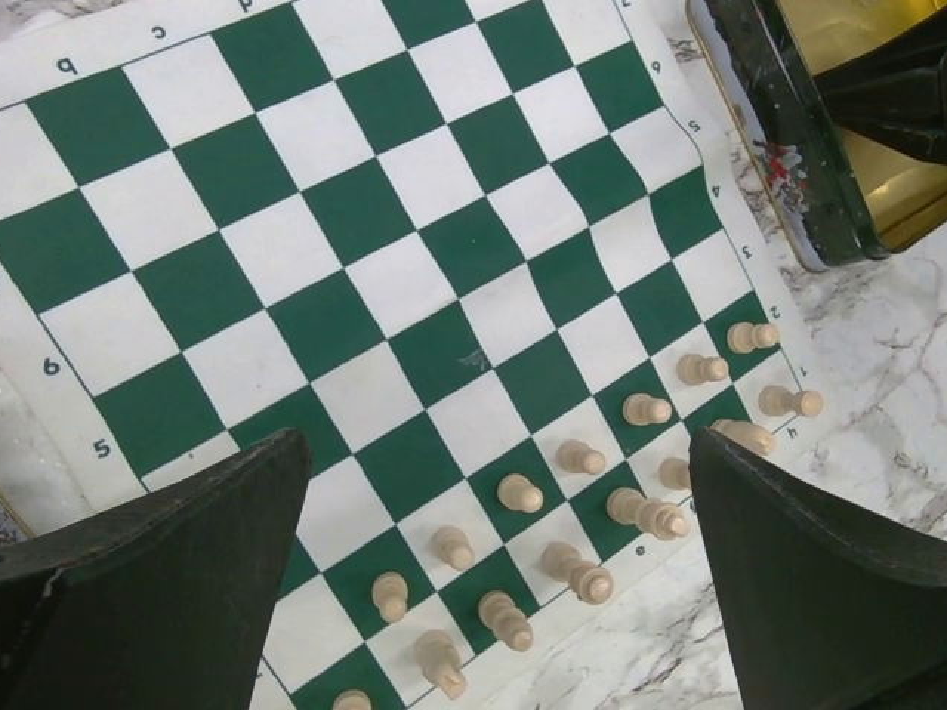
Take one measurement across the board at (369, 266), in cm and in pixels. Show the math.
Actual size ≈ 33.4 cm
Opposite edges: (73, 471), (672, 58)
Size in the image = √((672 - 73)² + (471 - 58)²) = 728 px
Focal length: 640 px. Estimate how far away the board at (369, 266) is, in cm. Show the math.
Distance from the camera = focal length · actual size / size in the image = 640 · 33.4 / 728 = 29.4 cm
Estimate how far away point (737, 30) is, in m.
0.317
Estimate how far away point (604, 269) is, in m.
0.319
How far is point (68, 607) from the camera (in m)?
0.070
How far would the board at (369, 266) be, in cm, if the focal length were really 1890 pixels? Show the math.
Distance from the camera = focal length · actual size / size in the image = 1890 · 33.4 / 728 = 86.7 cm
